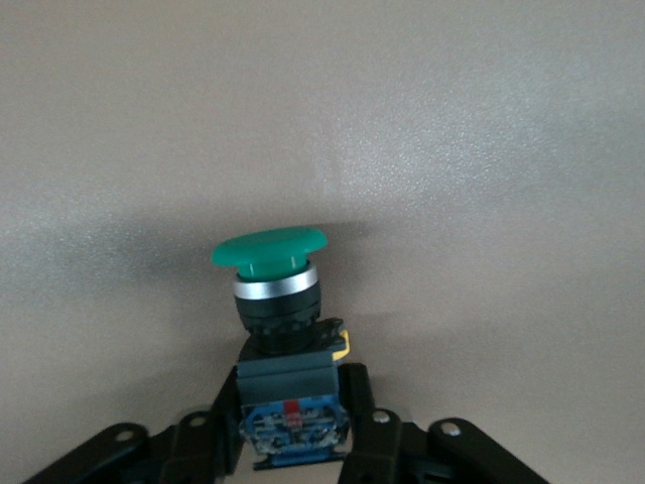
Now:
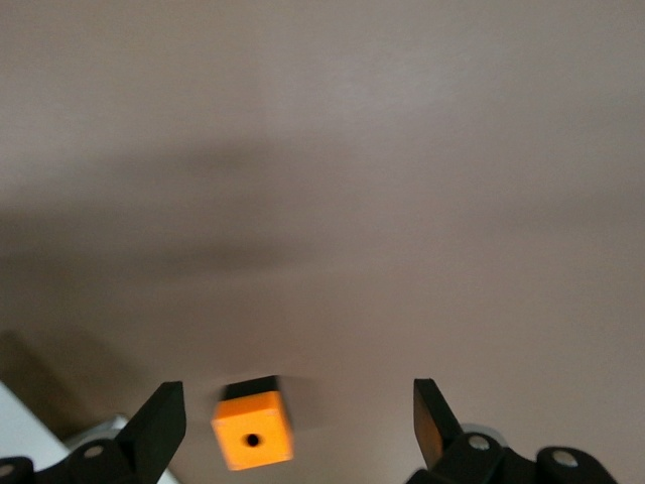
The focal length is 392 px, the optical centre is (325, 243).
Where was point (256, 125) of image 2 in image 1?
[276, 209]
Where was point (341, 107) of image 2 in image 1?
[503, 133]
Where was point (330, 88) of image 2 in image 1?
[468, 86]
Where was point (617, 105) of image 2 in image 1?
out of view
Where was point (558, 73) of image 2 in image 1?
out of view
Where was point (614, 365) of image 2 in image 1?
out of view
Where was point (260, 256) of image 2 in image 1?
out of view
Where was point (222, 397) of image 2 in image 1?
out of view
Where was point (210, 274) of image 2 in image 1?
out of view
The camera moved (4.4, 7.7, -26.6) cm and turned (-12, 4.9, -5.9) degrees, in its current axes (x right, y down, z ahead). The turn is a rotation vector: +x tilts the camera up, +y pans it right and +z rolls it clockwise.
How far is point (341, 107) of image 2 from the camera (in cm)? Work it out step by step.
In image 1: (503, 133)
Lens distortion: small
Without the rotation = (503, 133) rotated by (12, -4.9, 5.9) degrees = (491, 63)
Disparity in x = 491 - 341 = 150 px
Pixels from centre = 491 - 325 = 166 px
Depth = (focal length × move right - pixels from centre × move ahead) / disparity = (392 × 4.4 - 166 × (-26.6)) / 150 = (1724.8 - (-4415.6)) / 150 = 6140.4 / 150 = 40.9 cm
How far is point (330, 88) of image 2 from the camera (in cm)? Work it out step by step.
In image 1: (468, 86)
Lens distortion: small
Without the rotation = (468, 86) rotated by (12, -4.9, 5.9) degrees = (465, 3)
Disparity in x = 465 - 330 = 135 px
Pixels from centre = 465 - 325 = 140 px
Depth = (focal length × move right - pixels from centre × move ahead) / disparity = (392 × 4.4 - 140 × (-26.6)) / 135 = (1724.8 - (-3724)) / 135 = 5448.8 / 135 = 40.4 cm
